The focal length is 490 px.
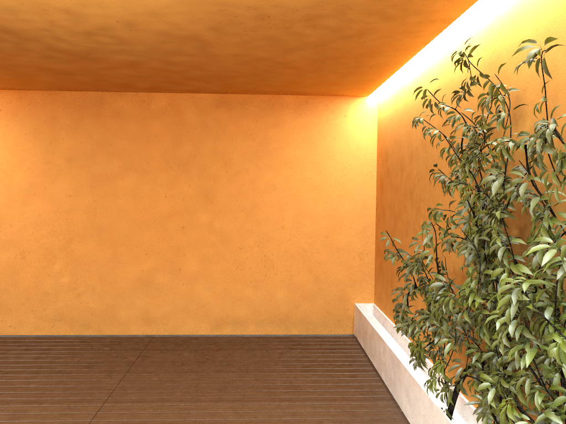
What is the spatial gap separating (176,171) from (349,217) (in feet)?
7.30

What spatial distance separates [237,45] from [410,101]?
1.80 meters

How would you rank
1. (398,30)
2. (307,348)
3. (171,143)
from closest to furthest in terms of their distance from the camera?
(398,30) → (307,348) → (171,143)

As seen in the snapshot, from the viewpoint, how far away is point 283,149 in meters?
6.08

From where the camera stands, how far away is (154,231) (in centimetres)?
607

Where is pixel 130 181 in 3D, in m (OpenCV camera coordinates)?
(-1.88, -0.37, 6.03)

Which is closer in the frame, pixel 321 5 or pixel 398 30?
pixel 321 5

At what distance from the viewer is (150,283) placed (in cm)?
610

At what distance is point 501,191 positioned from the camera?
7.58 feet

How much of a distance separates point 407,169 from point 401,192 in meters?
0.30

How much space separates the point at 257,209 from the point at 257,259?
624mm

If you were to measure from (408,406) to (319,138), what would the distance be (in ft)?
11.0

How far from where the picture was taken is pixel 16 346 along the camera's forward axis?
5.60 m

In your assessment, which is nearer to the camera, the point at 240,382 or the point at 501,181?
the point at 501,181

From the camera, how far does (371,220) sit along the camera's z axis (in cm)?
617

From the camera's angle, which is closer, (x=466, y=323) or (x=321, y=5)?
(x=466, y=323)

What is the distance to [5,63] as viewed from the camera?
462 centimetres

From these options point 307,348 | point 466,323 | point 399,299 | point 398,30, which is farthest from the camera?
point 307,348

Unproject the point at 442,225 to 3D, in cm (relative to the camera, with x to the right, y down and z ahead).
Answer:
(126, 11, 388)

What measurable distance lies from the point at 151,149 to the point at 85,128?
83cm

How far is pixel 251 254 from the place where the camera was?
20.1ft

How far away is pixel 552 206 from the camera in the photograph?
7.89ft

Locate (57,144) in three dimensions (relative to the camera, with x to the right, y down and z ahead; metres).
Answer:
(-2.74, -0.83, 5.97)
